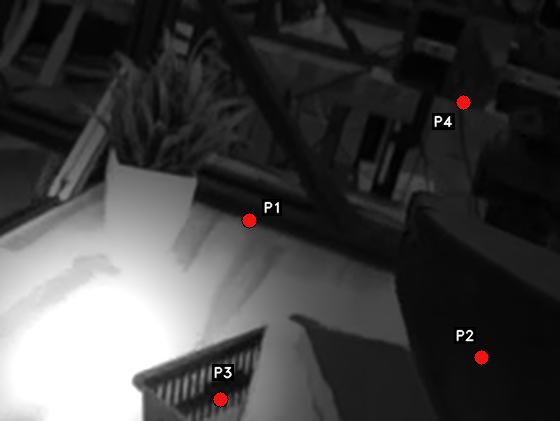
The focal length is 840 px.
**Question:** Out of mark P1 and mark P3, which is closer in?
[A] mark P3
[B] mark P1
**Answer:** A

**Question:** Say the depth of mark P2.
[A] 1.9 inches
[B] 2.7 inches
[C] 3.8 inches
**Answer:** C

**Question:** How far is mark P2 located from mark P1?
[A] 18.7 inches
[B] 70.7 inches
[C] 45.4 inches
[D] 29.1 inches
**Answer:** D

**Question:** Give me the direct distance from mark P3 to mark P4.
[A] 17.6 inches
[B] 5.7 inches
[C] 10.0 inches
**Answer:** C

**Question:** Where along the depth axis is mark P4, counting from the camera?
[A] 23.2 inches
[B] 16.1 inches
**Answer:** A

